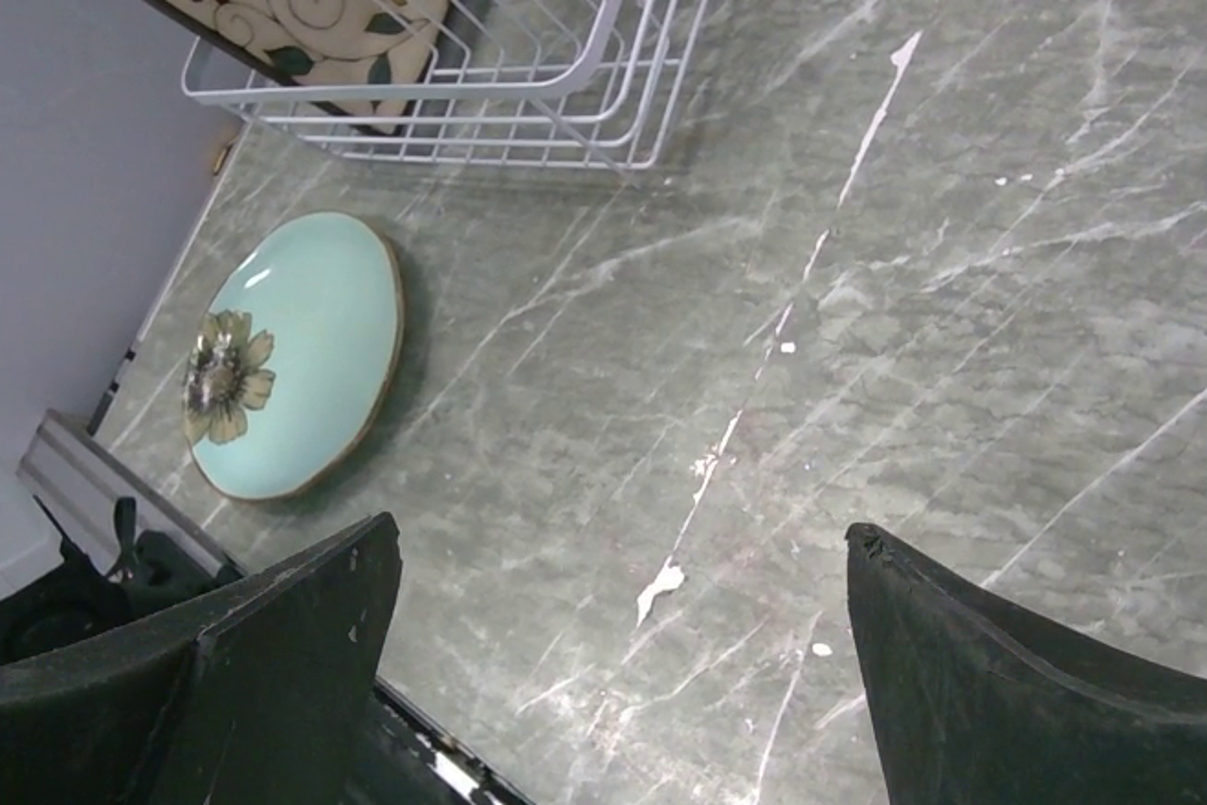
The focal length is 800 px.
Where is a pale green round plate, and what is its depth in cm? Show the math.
Position in the image: (294, 352)
Opposite edges: (238, 497), (350, 217)
Size in the image = √((350 − 238)² + (497 − 217)²) = 302 px
Real size ≈ 19.6 cm
Depth = focal length × real size ÷ size in the image = 800 × 19.6 ÷ 302 = 51.9 cm
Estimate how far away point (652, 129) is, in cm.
46.0
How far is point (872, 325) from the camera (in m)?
0.372
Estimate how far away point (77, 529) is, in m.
0.604
